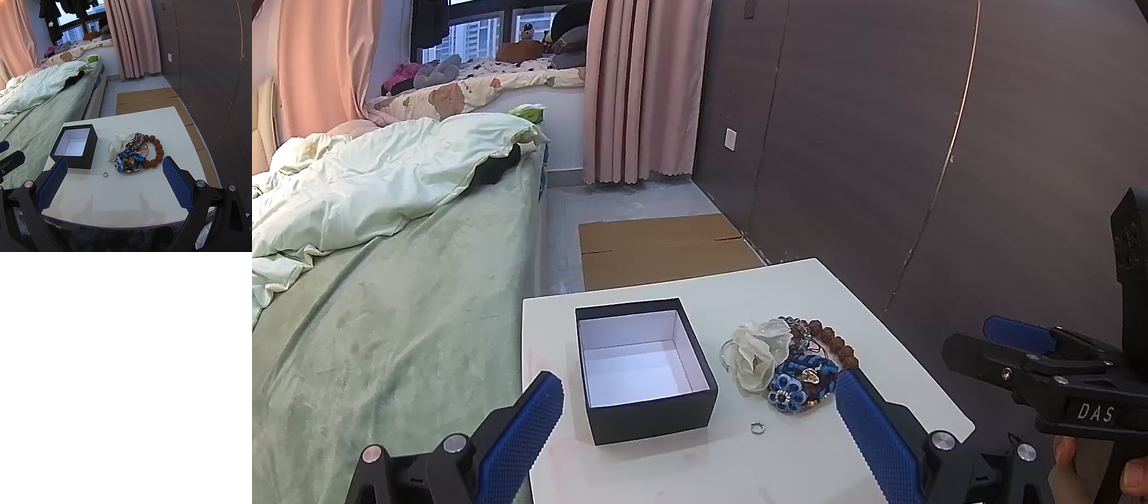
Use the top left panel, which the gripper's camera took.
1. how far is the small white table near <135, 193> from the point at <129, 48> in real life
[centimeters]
approx 167.4 centimeters
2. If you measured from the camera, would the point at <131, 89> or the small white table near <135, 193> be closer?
The small white table near <135, 193>.
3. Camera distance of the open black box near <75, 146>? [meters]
Roughly 0.382 meters.
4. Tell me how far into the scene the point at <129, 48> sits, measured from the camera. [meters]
The camera is 1.452 meters from the point at <129, 48>.
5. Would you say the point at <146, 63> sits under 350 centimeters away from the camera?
Yes
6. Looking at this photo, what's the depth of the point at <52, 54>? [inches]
Estimated at 74.4 inches.
